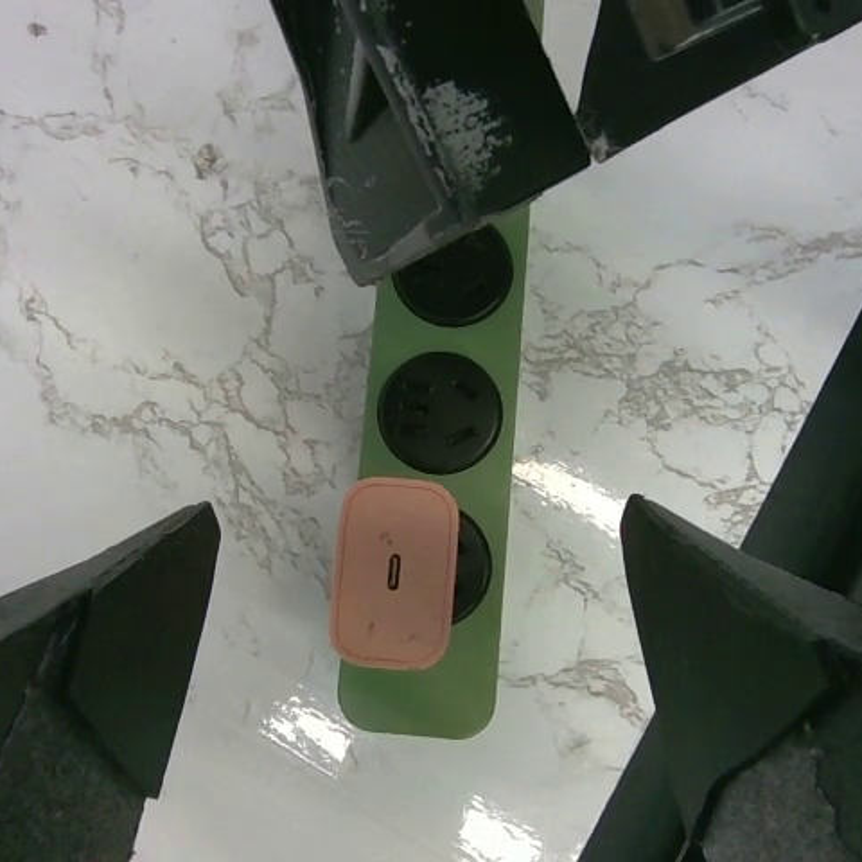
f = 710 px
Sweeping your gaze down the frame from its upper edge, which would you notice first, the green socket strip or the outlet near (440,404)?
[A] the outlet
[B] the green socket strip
[A] the outlet
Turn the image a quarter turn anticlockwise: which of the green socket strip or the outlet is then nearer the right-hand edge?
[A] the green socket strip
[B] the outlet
[A] the green socket strip
